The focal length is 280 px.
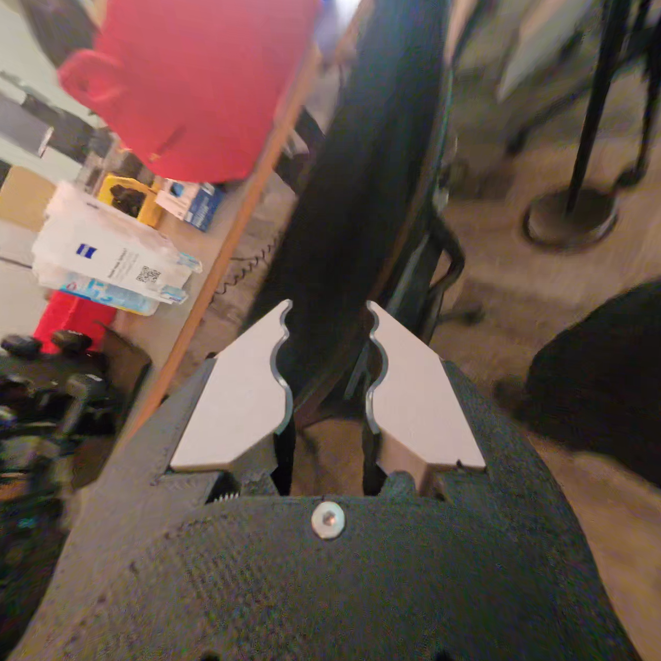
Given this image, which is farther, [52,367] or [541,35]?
[52,367]

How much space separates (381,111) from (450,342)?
967 millimetres

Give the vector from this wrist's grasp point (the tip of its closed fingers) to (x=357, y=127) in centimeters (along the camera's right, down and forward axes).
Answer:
(2.0, -13.7, 5.4)

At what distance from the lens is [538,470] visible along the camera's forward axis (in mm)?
62

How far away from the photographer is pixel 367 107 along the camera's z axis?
8.10 inches

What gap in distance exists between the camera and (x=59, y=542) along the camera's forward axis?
4.450ft

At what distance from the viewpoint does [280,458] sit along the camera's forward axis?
79 mm

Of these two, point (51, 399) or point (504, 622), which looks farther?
point (51, 399)

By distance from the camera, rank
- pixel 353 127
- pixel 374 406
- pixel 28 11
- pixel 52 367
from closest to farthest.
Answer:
pixel 374 406, pixel 353 127, pixel 52 367, pixel 28 11

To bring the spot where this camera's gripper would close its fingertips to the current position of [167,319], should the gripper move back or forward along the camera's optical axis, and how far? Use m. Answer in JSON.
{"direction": "forward", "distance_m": 0.533}

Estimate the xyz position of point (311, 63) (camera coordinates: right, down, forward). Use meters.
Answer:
(-0.044, -0.612, 0.637)

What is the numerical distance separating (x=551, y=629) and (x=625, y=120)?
150.0cm

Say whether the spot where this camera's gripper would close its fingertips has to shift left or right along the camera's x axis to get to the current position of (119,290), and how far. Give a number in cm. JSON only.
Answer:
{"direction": "left", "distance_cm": 49.5}

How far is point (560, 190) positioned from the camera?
0.95m

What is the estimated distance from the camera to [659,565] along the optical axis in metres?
0.66

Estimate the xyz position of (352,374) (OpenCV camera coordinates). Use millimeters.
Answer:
(26, 52, 333)

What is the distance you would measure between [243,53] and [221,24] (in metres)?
0.05

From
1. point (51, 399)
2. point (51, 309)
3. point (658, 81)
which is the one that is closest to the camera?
point (51, 399)

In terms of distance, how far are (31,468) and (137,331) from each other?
3166 millimetres

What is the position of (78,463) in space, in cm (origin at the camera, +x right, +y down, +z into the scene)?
(-59.9, 31.5, 65.8)

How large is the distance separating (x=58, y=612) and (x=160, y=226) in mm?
1024

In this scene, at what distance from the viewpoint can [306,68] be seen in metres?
0.63

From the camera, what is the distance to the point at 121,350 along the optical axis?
755 mm

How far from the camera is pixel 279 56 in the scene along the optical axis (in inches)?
23.23

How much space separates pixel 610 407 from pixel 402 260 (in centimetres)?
25.0

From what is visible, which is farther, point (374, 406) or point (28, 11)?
point (28, 11)

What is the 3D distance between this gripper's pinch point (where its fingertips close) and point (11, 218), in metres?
2.54
